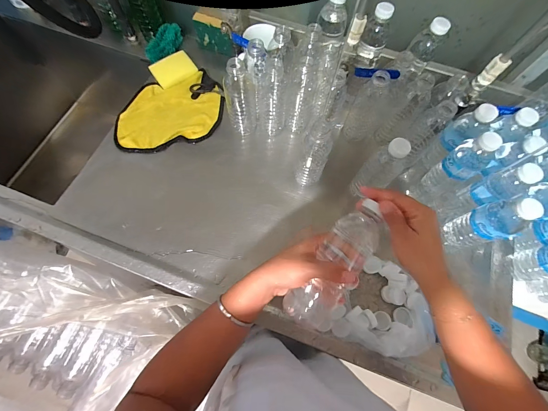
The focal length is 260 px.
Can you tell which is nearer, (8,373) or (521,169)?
(521,169)

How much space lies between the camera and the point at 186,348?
33.7 centimetres

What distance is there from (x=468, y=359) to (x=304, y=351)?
296 mm

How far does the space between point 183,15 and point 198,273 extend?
0.650 metres

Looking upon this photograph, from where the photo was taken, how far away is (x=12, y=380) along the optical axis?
1.712 feet

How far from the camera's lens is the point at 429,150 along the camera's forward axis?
55.2 cm

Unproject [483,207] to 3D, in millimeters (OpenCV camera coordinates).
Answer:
(349, 3, 442)

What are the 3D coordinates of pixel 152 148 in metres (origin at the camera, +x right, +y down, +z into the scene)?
(-0.274, -0.129, 0.597)

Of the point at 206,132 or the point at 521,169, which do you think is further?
the point at 206,132

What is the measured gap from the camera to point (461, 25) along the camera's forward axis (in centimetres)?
56.5

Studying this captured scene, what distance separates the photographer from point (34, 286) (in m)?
0.494

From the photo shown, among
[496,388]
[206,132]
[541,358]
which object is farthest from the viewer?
[541,358]

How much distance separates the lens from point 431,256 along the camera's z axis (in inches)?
11.87

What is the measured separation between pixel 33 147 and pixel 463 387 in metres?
1.387

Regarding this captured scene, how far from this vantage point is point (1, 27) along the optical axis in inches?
31.90

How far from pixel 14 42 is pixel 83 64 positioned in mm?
184

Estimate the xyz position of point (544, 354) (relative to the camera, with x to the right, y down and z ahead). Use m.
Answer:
(1.217, 0.671, 1.191)

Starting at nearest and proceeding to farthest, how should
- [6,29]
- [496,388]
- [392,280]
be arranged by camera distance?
1. [496,388]
2. [392,280]
3. [6,29]

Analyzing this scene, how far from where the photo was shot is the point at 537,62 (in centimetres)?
52.6

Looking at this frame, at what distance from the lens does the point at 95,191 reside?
1.778 ft

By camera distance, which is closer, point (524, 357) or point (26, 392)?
point (26, 392)

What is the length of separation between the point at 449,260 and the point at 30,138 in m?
1.389

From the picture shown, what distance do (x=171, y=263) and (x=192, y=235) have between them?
0.246 ft
